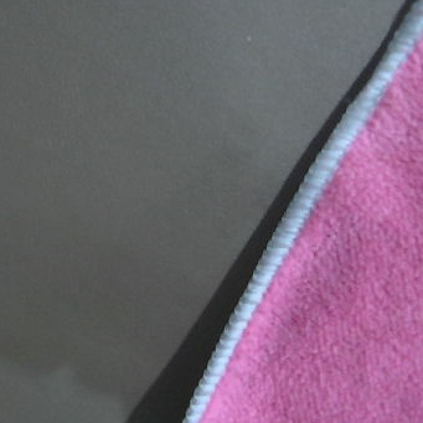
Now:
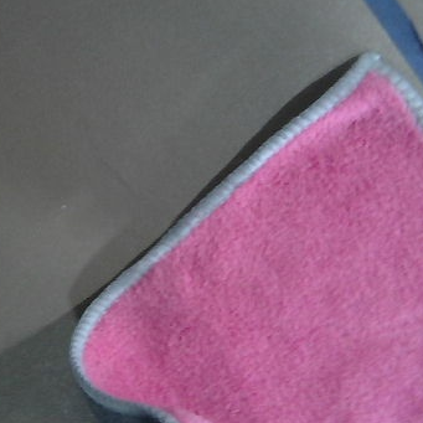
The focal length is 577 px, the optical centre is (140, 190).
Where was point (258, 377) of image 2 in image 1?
out of view
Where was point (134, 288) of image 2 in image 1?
[366, 126]
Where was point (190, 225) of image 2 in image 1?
[421, 20]
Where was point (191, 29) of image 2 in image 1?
out of view
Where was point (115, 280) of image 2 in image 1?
[337, 123]
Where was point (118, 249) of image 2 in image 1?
[330, 82]
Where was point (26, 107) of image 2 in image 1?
out of view
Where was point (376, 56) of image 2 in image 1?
out of view
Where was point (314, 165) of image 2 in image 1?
out of view
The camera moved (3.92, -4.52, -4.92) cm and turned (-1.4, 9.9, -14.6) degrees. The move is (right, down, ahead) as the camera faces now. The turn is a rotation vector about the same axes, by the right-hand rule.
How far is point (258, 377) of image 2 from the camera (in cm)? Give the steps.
In image 1: out of view, so can't triangulate
Estimated depth ≈ 22.6 cm
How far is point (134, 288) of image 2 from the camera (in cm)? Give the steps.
In image 1: (366, 126)
Lens distortion: small
Corrected for the turn = (366, 126) rotated by (1.4, -9.9, 14.6) degrees = (268, 159)
Disparity in x = 268 − 134 = 134 px
Pixels from centre = 268 − 140 = 128 px
Depth = (focal length × move right − pixels from centre × move ahead) / disparity = (577 × 3.92 − 128 × (-4.92)) / 134 = (2261.84 − (-629.76)) / 134 = 2891.6 / 134 = 21.6 cm
